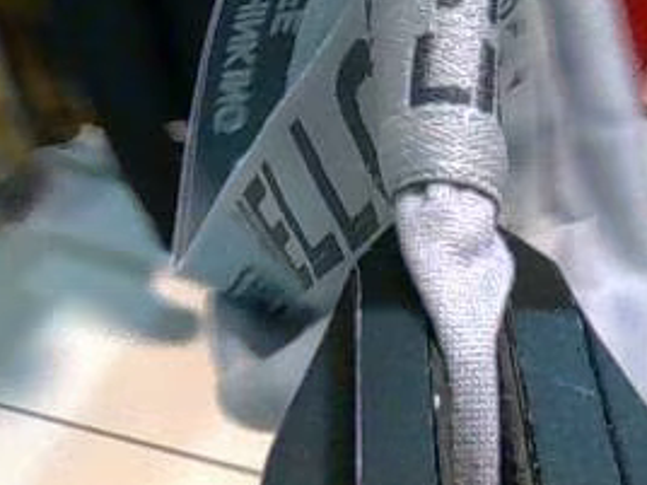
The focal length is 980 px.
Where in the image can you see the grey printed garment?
(317, 39)

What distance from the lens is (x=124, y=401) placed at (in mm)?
910

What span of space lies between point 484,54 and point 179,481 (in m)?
0.826

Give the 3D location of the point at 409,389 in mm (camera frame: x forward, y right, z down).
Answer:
(76, 7, 11)

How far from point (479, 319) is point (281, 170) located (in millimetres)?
84

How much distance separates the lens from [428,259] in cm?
8.0

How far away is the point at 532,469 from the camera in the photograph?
0.237 feet

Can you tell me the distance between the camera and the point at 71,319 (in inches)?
37.38

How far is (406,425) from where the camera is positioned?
74 mm

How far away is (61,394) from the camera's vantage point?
0.911 metres

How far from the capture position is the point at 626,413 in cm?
7.6

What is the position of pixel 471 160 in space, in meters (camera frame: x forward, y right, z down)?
(0.085, 0.013, -0.007)

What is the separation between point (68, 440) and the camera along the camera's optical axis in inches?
35.12
